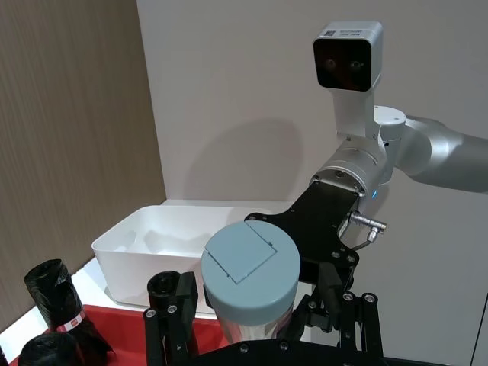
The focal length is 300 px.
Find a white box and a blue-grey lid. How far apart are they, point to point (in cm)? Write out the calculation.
White box: pixel (163, 238), depth ≈ 67.7 cm
Blue-grey lid: pixel (252, 258), depth ≈ 14.7 cm
Offset across the image ≈ 21.1 cm
Depth offset = 67.7 - 14.7 = 53.0 cm
Distance = √(offset across the image² + depth offset²) = √(21.1² + 53.0²) = 57.0 cm
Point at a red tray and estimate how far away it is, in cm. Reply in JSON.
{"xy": [120, 327], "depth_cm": 40.9}
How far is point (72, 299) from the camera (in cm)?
36.0
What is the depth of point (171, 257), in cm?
45.8
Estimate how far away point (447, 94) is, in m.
0.780
